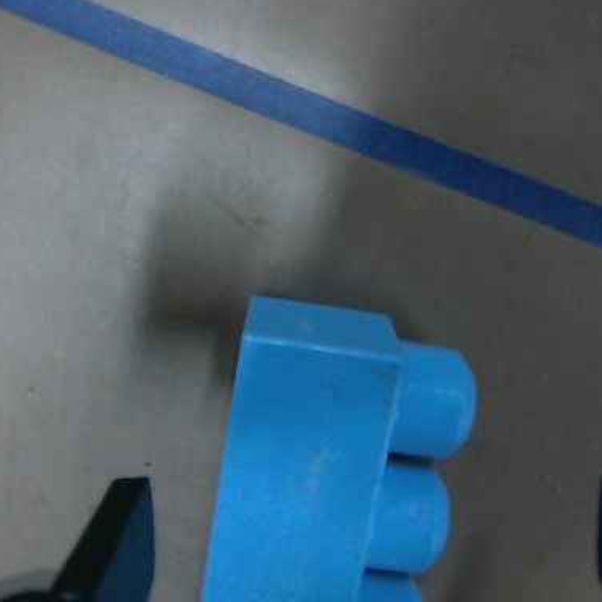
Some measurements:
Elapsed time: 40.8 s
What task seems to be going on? A gripper seems to be approaching a toy block, perhaps to pick it up.
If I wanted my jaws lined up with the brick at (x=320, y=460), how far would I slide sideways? 0.5 inches to the left
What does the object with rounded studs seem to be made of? Hard plastic
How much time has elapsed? The elapsed time is 40.8 s.
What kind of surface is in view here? A plain, greyish flat surface
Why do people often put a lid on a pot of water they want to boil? The lid keeps heat in, so the water boils sooner.
